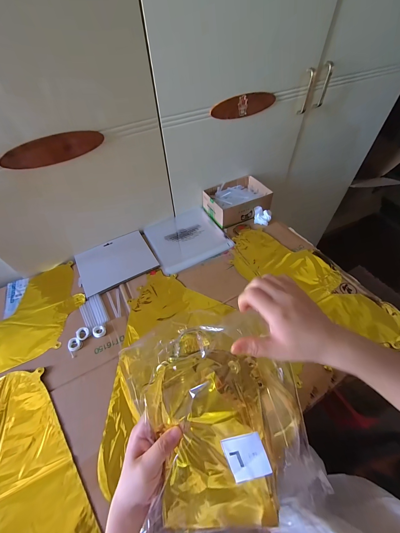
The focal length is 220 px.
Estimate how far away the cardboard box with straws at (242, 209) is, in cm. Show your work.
Edges: (207, 213), (271, 190)
Real span ≈ 22.1 cm
Apparent span = √((271 - 207)² + (213 - 190)²) = 68 px
Distance from the camera = focal length × real span / apparent span = 220 × 22.1 / 68 = 71.5 cm
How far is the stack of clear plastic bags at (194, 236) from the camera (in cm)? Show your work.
Edges: (154, 254), (217, 225)
Real span ≈ 20.9 cm
Apparent span = √((217 - 154)² + (254 - 225)²) = 69 px
Distance from the camera = focal length × real span / apparent span = 220 × 20.9 / 69 = 66.6 cm
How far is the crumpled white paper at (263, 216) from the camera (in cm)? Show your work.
Edges: (261, 206), (261, 225)
Real span ≈ 5.9 cm
Apparent span = 225 - 206 = 19 px
Distance from the camera = focal length × real span / apparent span = 220 × 5.9 / 19 = 68.3 cm
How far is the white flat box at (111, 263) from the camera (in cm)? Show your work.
Edges: (79, 278), (150, 248)
Real span ≈ 21.1 cm
Apparent span = √((150 - 79)² + (278 - 248)²) = 77 px
Distance from the camera = focal length × real span / apparent span = 220 × 21.1 / 77 = 60.3 cm
